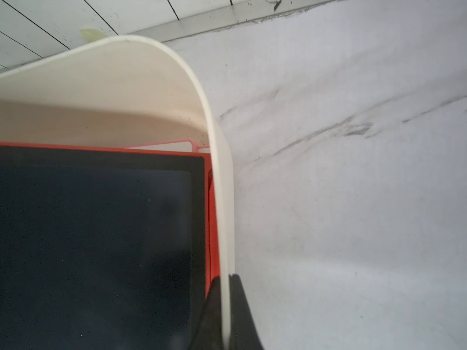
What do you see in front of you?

A cream-coloured container with a flat, dark, red-edged object inside it sits on a pale, marble-patterned surface, with dark gripper tips at the bottom edge of the view.

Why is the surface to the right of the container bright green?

It isn't green; it is whitish with grey marble-like streaks.

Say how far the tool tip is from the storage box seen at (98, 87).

roughly 115 millimetres

